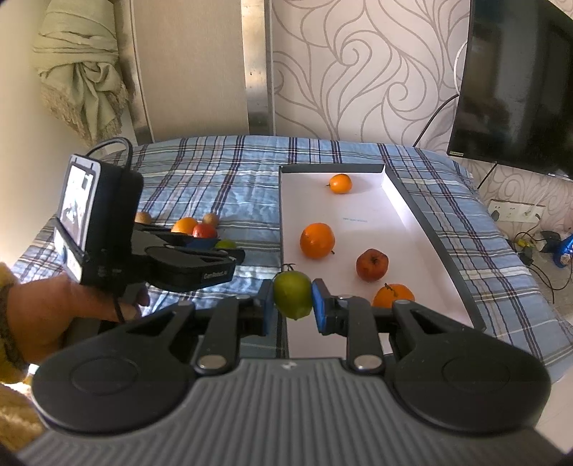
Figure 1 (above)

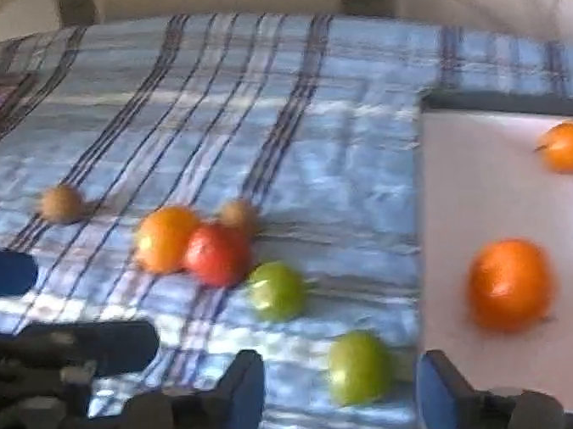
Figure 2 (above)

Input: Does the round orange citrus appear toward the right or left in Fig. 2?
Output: right
